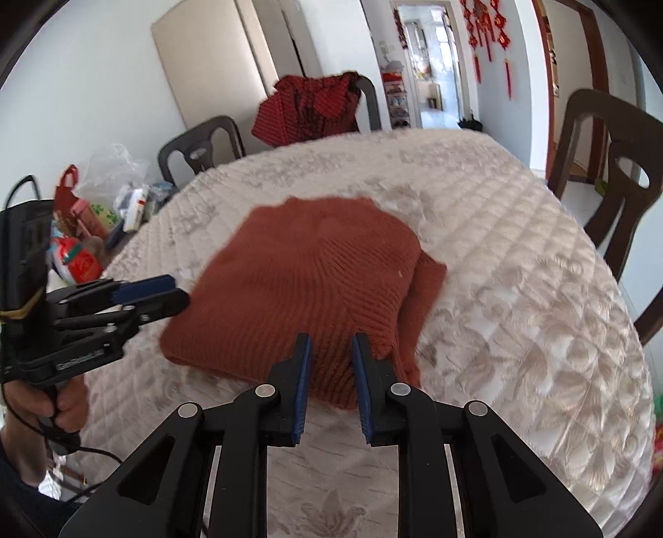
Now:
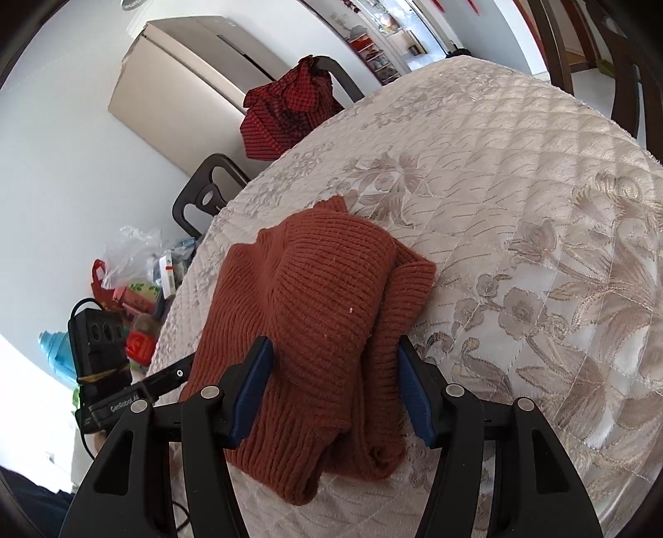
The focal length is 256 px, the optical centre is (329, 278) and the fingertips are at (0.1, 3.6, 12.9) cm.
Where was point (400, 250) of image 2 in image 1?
[422, 253]
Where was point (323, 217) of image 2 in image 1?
[370, 207]
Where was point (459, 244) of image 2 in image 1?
[459, 262]
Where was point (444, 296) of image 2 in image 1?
[447, 289]
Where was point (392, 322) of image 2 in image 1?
[419, 294]
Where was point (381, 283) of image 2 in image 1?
[413, 268]
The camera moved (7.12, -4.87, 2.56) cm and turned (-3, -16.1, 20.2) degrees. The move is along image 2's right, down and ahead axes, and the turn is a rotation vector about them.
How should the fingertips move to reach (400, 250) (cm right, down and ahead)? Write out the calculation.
Match in image 1: (422, 253)
Lens distortion: small
Corrected for the turn = (422, 253) rotated by (3, 16.1, -20.2) degrees = (495, 185)
Shift in x = 495 − 400 = 95 px
Pixels from centre = 495 − 329 = 166 px
Depth = (focal length × move right − pixels from centre × move ahead) ÷ shift = (256 × 7.12 − 166 × 2.56) ÷ 95 = (1822.72 − 424.96) ÷ 95 = 1397.76 ÷ 95 = 14.7 cm
Right of the camera = (x − centre x) × depth ÷ focal length = (400 − 329) × 14.7 ÷ 256 = 4.1 cm
Down from the camera = (y − centre y) × depth ÷ focal length = (250 − 278) × 14.7 ÷ 256 = -1.6 cm
From the fingertips = (right, down, depth) − fingertips = (4.1, -1.6, 14.7) − (0.1, 3.6, 12.9) = (4.0, -5.2, 1.8) cm
Between the fingers? no
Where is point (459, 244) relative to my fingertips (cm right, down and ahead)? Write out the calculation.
Match in image 1: (459, 262)
Lens distortion: too large to triangulate
Estimated depth ≈ 12.9 cm
Right of the camera ≈ 7.3 cm
Down from the camera ≈ -1.9 cm
From the fingertips = (right, down, depth) − fingertips = (7.3, -1.9, 12.9) − (0.1, 3.6, 12.9) = (7.2, -5.5, 0.0) cm
Between the fingers? no
